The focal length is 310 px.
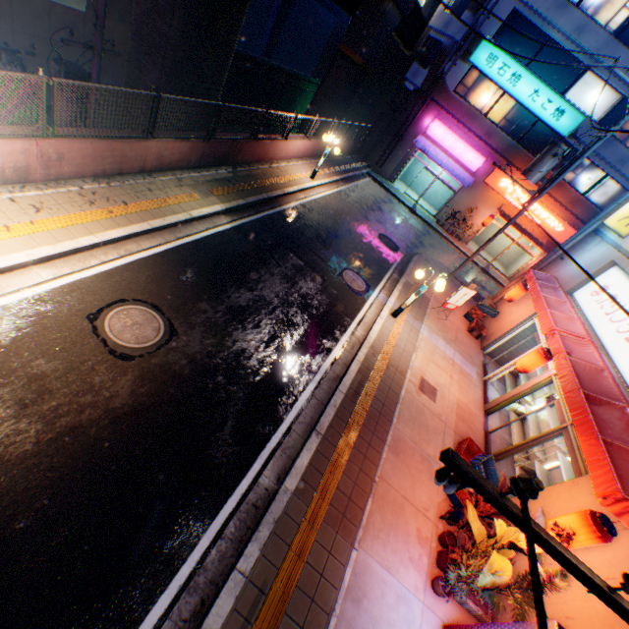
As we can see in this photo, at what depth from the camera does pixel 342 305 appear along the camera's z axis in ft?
35.2

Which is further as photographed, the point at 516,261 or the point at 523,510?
the point at 516,261

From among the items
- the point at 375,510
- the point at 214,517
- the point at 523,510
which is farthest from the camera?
the point at 375,510

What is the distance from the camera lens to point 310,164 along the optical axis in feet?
58.1

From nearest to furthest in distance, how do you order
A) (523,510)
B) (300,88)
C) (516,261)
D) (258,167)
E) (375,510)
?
(523,510) → (375,510) → (258,167) → (516,261) → (300,88)

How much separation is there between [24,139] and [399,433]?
10294 mm

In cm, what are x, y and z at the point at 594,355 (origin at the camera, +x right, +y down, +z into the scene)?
(702, 102, 789)

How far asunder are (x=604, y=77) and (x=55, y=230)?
27.2m

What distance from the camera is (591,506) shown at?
576 centimetres

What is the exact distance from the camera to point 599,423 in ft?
19.5

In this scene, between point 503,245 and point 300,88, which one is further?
point 300,88

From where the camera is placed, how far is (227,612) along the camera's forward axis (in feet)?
13.7

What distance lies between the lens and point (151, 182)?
922cm

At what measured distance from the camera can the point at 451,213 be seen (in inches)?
923

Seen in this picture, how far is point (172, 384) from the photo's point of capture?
5.96 m

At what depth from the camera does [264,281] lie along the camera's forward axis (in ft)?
30.7

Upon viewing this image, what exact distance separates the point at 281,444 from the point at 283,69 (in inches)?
1493

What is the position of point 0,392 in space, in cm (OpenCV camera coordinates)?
(-457, 114, 458)

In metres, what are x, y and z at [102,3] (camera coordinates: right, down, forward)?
(-5.05, -7.42, 7.50)

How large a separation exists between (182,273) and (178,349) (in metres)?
2.27

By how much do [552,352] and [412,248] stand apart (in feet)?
37.5

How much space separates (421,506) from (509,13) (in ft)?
85.6
